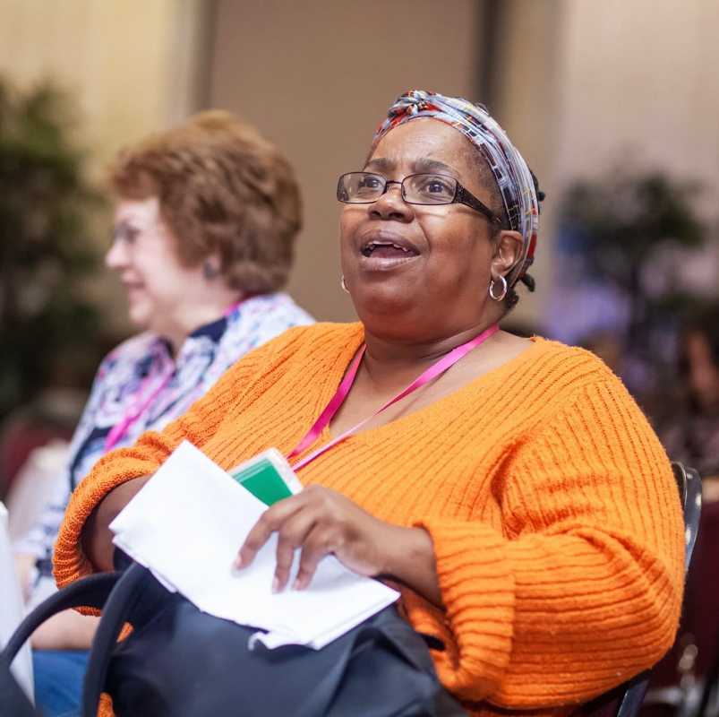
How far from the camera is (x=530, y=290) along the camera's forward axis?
201cm

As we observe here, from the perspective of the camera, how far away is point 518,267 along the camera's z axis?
76.2 inches

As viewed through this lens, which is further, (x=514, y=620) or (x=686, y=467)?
(x=686, y=467)

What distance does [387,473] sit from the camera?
1.66 meters

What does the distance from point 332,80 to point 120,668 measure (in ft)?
20.9

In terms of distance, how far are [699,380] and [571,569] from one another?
3412 millimetres

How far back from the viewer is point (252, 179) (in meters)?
2.95

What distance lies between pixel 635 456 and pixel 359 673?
0.50m

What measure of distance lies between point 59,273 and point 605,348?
15.0 feet

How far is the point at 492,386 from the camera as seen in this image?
1750mm

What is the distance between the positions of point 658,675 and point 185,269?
1.85 m

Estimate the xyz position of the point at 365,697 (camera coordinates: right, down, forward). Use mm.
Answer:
(7, 386, 1351)

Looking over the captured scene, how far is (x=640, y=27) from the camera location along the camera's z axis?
465 inches

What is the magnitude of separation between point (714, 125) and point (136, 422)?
10.6m

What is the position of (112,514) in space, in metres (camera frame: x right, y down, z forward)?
(-0.38, 0.24, 1.81)

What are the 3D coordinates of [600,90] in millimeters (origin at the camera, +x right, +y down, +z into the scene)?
(2350, -2617, 11562)

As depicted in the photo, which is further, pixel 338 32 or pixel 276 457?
pixel 338 32

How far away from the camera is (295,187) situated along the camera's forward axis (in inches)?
119

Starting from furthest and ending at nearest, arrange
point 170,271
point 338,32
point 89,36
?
point 89,36 > point 338,32 > point 170,271

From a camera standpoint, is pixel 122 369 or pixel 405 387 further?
pixel 122 369

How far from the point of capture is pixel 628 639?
1485 mm

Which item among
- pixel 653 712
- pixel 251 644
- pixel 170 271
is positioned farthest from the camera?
pixel 653 712

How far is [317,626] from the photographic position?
1381 millimetres
